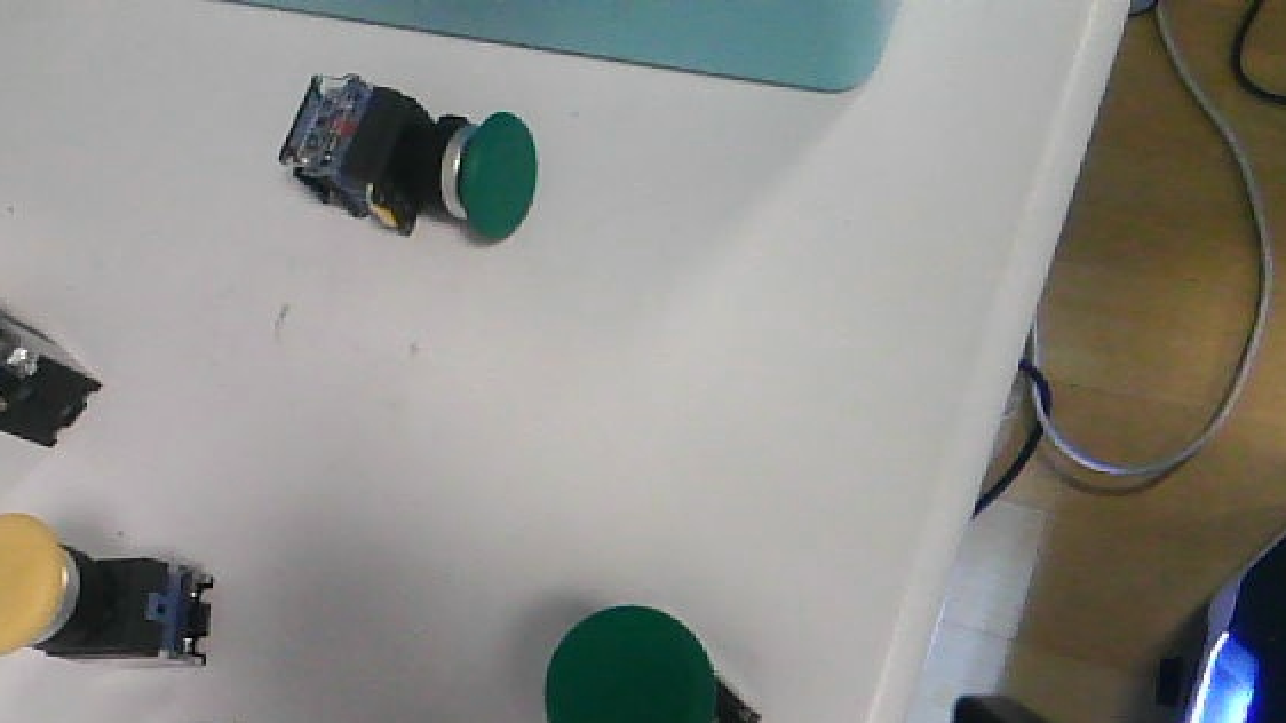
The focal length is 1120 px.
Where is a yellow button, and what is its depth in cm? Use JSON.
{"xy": [8, 570], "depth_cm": 29.6}
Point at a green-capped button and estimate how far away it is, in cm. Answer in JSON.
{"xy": [632, 680], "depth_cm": 24.3}
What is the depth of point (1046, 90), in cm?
33.1
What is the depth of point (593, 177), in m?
0.363
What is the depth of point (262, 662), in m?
0.352
